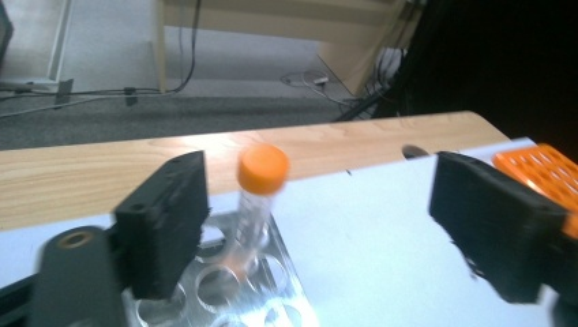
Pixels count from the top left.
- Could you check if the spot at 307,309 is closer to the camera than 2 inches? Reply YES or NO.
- NO
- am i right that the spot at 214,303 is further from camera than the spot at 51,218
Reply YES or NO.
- NO
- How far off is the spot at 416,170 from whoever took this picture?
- 14.2 inches.
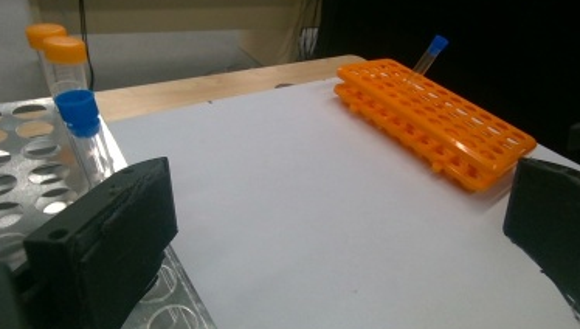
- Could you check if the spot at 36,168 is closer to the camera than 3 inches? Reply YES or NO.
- NO
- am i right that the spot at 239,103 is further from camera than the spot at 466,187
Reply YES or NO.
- YES
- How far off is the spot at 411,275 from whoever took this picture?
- 10.6 inches.
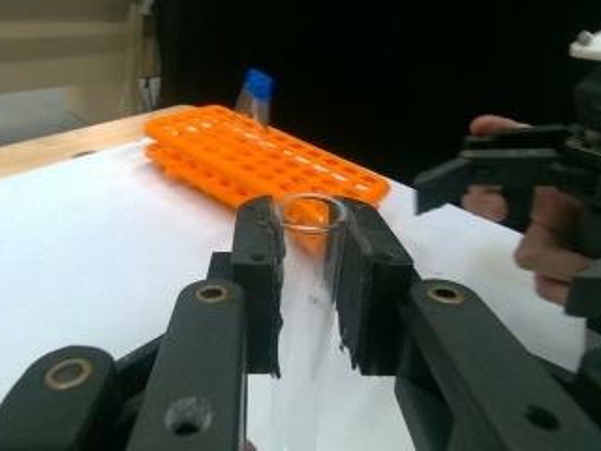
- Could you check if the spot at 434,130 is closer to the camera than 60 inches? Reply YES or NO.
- YES
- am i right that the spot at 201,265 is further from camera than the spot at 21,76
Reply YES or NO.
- NO
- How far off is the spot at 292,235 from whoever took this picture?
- 3.6 inches.
